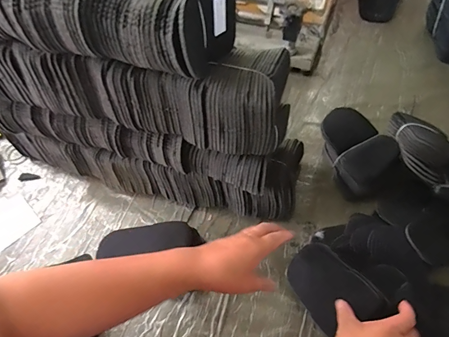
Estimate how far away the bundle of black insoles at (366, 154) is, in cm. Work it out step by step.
Edges: (341, 107), (374, 198)
Real size ≈ 17.6 cm
Size in pixels = √((374 − 341)² + (198 − 107)²) = 97 px
Focal length ≈ 330 px
Depth = focal length × real size ÷ size in pixels = 330 × 17.6 ÷ 97 = 59.9 cm
